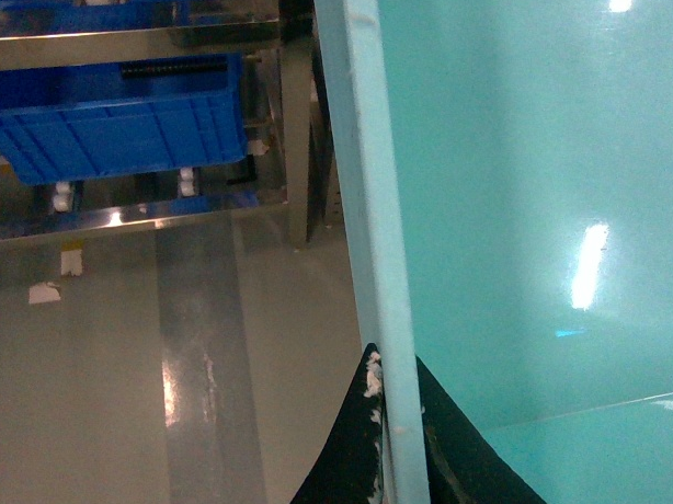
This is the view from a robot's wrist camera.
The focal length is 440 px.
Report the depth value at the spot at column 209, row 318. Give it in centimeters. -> ~99.0 cm
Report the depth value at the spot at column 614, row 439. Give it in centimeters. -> ~16.1 cm
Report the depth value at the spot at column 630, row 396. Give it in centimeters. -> ~17.5 cm
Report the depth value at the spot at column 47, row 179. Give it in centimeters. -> ~79.2 cm
